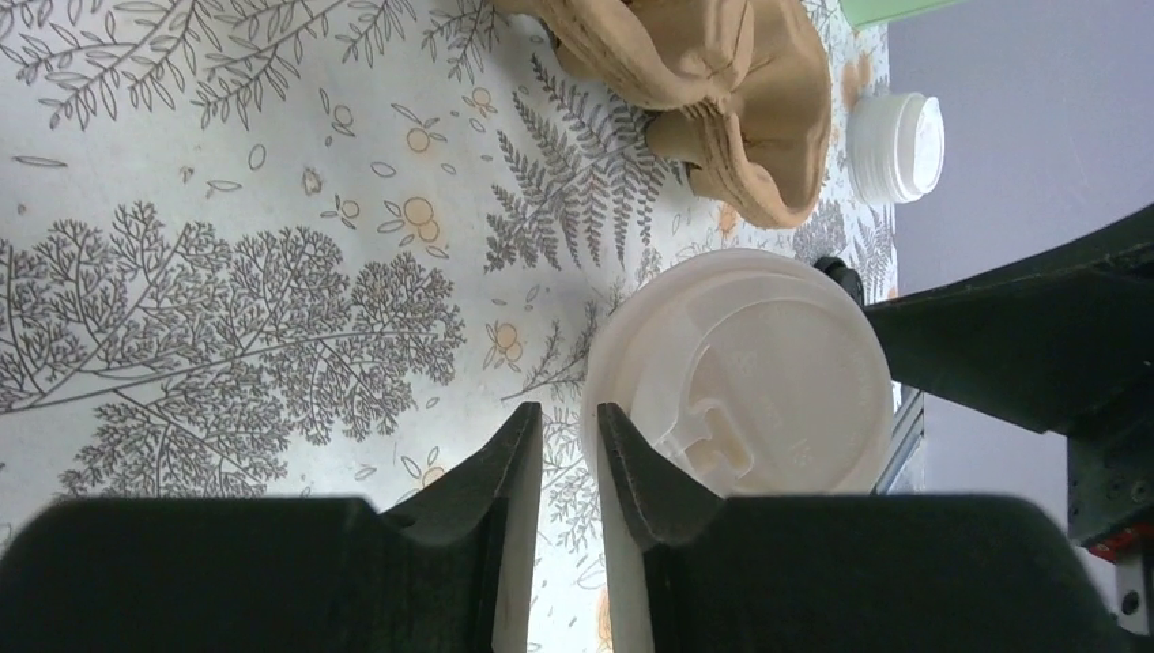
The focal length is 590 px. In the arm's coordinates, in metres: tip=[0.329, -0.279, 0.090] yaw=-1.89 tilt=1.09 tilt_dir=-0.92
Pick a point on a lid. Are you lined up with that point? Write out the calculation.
Lid: at (762, 402)
Spot straight below the gripper: (406, 378)
Gap right in the picture ≈ 0.037 m
Gap up in the picture ≈ 0.000 m
Picture right, in the arm's axes = (cos(yaw), sin(yaw)) = (cos(-1.89), sin(-1.89)) = (-0.314, -0.949)
Picture up, in the arm's axes = (-sin(yaw), cos(yaw)) = (0.949, -0.314)
Move = gap right × picture right + gap up × picture up = 0.037 × (-0.314, -0.949) + 0.000 × (0.949, -0.314) = (-0.012, -0.035) m
Target = tip + move = (0.329, -0.279) + (-0.012, -0.035) = (0.317, -0.314) m
Length of the move = √((-0.012)² + (-0.035)²) = 0.037 m
Lined up (within 0.02 m)? 0.037 ≥ 0.02, so no
